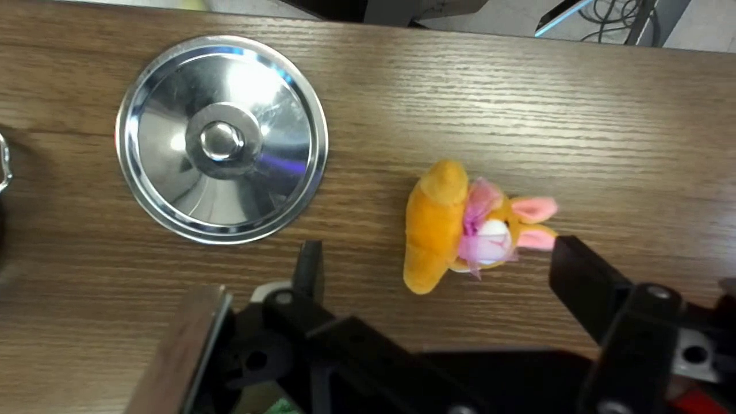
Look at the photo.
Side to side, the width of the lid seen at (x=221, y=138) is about 9.9 cm.
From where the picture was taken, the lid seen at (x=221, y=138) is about 20.4 cm away.
